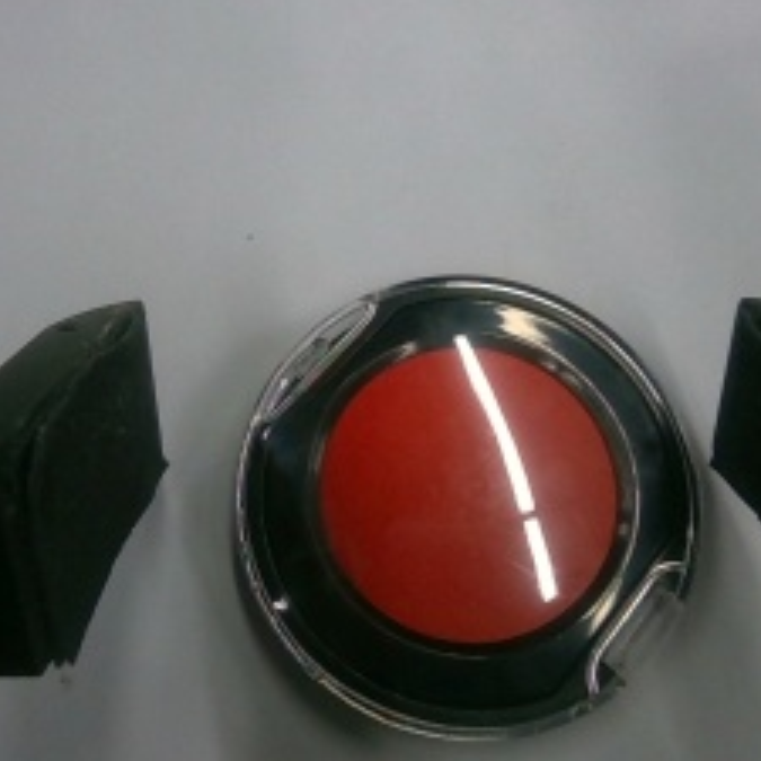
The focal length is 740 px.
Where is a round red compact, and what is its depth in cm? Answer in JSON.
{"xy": [468, 509], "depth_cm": 9.8}
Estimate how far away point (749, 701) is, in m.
0.096
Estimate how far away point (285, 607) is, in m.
0.095
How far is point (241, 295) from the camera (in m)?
0.118
